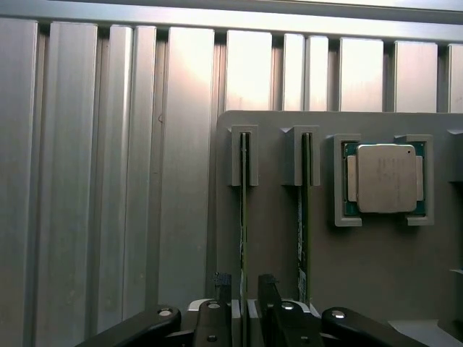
Tell me how far into the scene the square silver processor chip sits, measured from the camera. Reply in plain English.
From where the picture was taken, the square silver processor chip is about 176 mm away.
How wide do my fingers need to spread to hold the square silver processor chip? Reply in plain English.
The square silver processor chip is roughly 38 mm across.
How far back from the lens is the grey fixture plate at pixel (383,269)? Reply in plain English.
The distance from the camera to the grey fixture plate at pixel (383,269) comes out to 189 mm.
